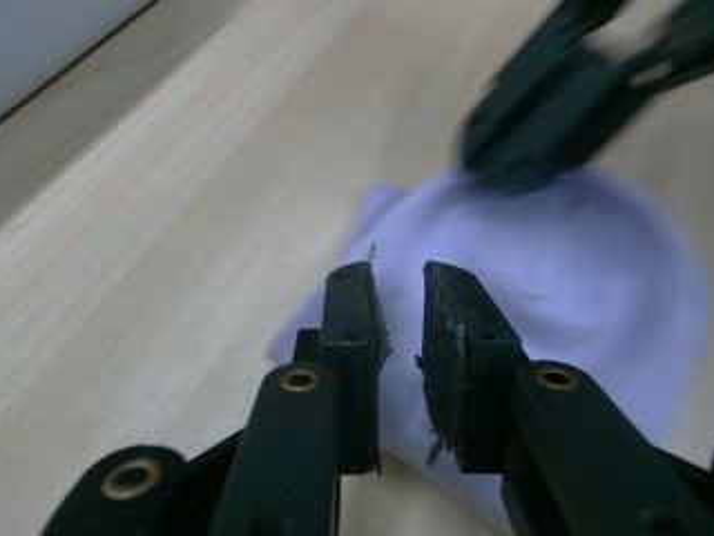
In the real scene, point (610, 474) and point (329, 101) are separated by 15.8 centimetres, point to point.
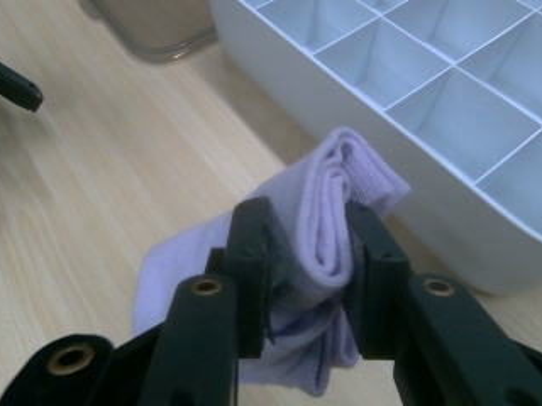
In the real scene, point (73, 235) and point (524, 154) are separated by 28.5 centimetres, point to point.
